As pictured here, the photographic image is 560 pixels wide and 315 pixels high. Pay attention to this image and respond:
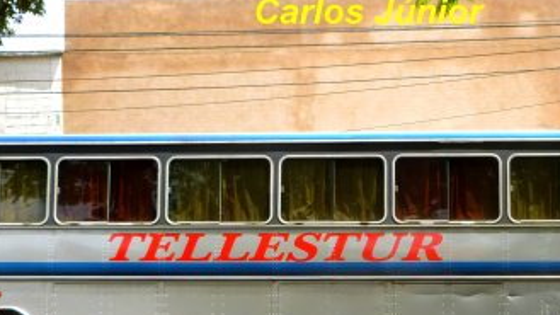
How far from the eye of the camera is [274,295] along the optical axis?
38.3 feet

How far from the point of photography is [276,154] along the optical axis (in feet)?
38.9

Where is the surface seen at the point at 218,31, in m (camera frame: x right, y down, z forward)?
(-2.08, -4.31, 31.79)

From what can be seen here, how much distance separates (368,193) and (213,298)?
2.37m

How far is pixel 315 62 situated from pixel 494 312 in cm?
2130

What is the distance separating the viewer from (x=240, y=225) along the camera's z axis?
38.7 ft

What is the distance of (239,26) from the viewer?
32034 mm

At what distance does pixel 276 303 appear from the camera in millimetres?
11664

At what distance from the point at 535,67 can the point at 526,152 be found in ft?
67.0

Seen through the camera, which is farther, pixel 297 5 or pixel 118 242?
pixel 297 5

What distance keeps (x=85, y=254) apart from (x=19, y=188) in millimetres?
1258

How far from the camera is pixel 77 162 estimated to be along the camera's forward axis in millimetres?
12153

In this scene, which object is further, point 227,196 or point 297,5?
point 297,5

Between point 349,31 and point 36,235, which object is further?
point 349,31

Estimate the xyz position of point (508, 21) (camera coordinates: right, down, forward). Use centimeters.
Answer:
(777, -465, 3100)

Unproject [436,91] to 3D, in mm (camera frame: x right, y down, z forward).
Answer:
(5298, -2247, 30940)

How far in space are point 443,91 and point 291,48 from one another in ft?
17.9

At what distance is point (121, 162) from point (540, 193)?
537 cm

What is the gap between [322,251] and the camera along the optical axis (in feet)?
38.1

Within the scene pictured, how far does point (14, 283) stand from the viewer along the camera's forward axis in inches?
477

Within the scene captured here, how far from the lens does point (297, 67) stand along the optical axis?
3194cm
